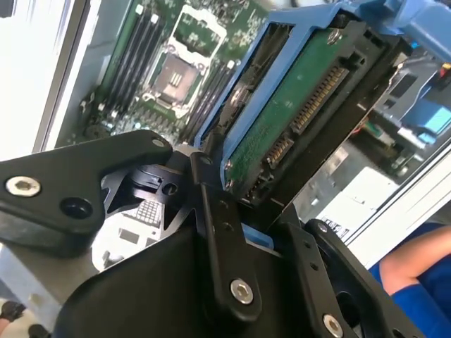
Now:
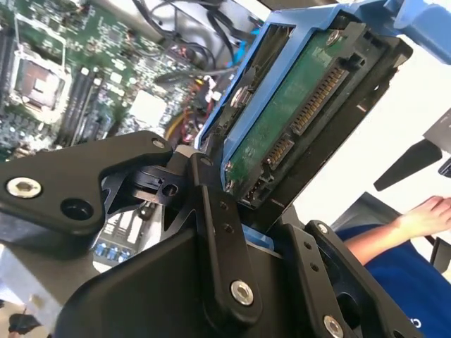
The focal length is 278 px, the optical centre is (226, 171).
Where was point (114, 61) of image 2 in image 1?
hidden
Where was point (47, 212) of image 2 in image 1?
on the gripper
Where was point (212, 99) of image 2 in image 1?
hidden
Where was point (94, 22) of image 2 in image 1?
[246, 15]
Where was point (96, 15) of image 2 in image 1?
[249, 8]
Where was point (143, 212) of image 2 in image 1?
hidden
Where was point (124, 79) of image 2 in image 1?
hidden
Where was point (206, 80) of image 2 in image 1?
hidden
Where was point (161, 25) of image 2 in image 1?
hidden
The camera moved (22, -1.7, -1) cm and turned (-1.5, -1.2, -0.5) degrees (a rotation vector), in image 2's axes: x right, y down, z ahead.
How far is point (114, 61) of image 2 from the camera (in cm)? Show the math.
Same point in image 1: hidden, so can't triangulate
Estimated depth ~ 40.9 cm
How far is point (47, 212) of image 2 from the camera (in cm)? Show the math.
Same point in image 1: it moves with the camera, so can't triangulate
Estimated depth ~ 6.0 cm
